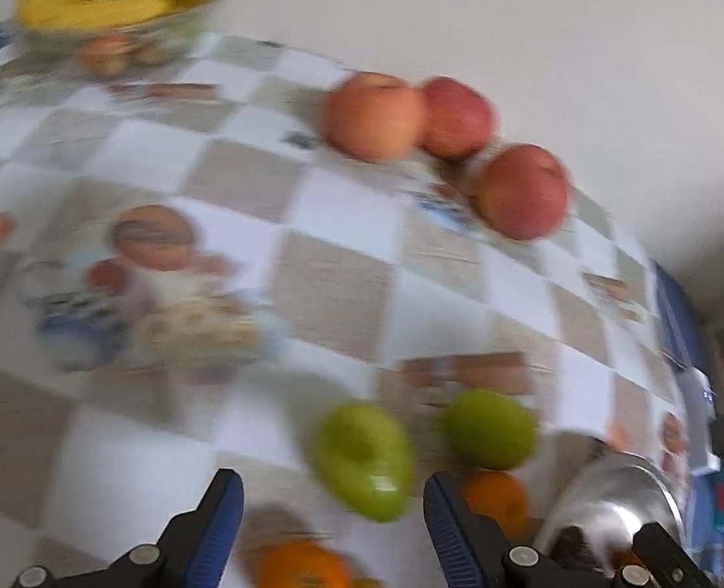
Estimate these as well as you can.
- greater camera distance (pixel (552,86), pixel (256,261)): pixel (552,86)
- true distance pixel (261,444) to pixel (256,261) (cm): 10
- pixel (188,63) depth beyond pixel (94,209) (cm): 11
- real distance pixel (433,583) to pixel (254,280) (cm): 18
